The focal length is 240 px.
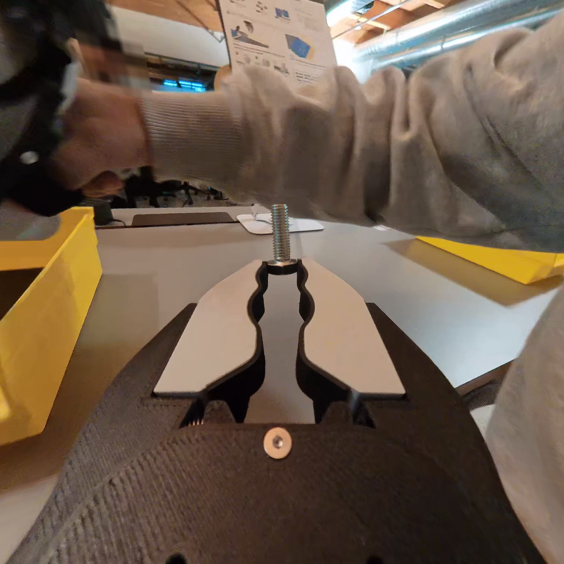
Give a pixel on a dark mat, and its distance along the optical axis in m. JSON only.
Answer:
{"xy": [183, 218], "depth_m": 0.661}

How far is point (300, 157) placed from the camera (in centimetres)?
20.5

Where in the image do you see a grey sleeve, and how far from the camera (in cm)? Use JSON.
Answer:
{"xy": [351, 143], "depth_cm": 20.5}

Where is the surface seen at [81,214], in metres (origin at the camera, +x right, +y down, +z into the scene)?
(-0.286, -0.096, 0.337)

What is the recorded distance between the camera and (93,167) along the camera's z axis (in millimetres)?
158

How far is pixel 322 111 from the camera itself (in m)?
0.193

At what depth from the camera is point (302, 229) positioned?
2.143 ft

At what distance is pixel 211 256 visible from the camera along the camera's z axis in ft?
1.550

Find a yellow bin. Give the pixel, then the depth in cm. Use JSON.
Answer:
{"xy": [45, 305], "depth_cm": 19.3}

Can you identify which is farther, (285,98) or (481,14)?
(481,14)

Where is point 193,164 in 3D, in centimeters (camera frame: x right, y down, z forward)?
(-7.2, -9.6, 19.3)

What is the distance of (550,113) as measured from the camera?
0.150 meters

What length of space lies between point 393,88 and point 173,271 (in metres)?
0.381

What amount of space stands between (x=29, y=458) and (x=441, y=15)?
688.8 cm

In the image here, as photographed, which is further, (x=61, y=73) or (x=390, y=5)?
(x=390, y=5)

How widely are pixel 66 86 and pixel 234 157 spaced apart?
0.103 m

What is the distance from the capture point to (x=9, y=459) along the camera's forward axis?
168 mm

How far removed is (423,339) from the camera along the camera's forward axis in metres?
0.316

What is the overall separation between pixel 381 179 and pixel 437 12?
6.687 m

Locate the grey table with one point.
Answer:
[368, 296]

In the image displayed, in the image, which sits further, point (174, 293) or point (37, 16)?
point (174, 293)

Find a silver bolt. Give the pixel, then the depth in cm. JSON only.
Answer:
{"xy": [280, 232], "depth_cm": 12.8}
